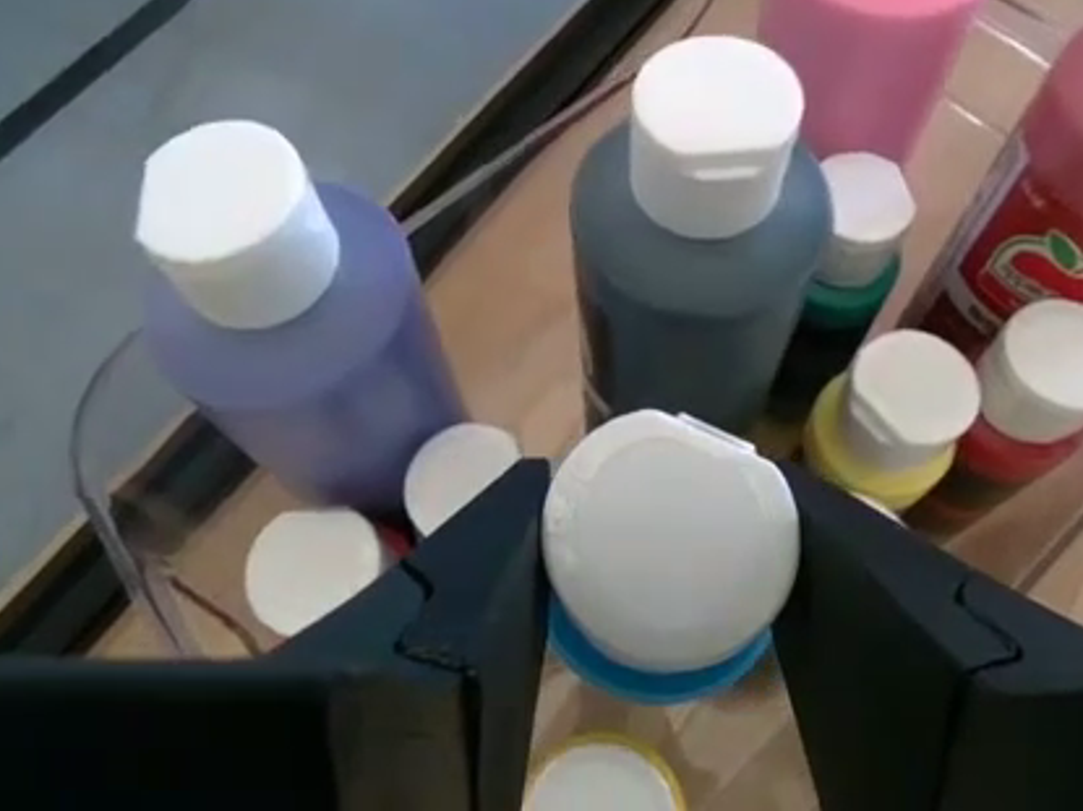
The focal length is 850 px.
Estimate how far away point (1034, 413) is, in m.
0.183
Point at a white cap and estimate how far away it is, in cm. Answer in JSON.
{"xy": [238, 238], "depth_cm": 12.5}
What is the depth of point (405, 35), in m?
1.551
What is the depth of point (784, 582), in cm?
8.8
